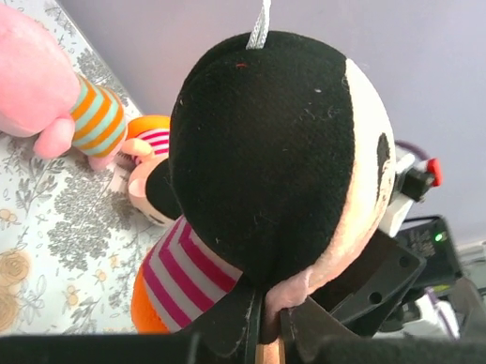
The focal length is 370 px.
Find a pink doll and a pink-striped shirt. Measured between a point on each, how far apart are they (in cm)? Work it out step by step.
Pink doll: pixel (34, 95), depth ≈ 33.3 cm
Pink-striped shirt: pixel (186, 278), depth ≈ 14.9 cm
Offset across the image ≈ 23.2 cm
Depth offset = 33.3 − 14.9 = 18.4 cm
Distance = √(offset across the image² + depth offset²) = √(23.2² + 18.4²) = 29.6 cm
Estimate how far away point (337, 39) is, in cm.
53.4
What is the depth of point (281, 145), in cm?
10.6
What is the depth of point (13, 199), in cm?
35.8
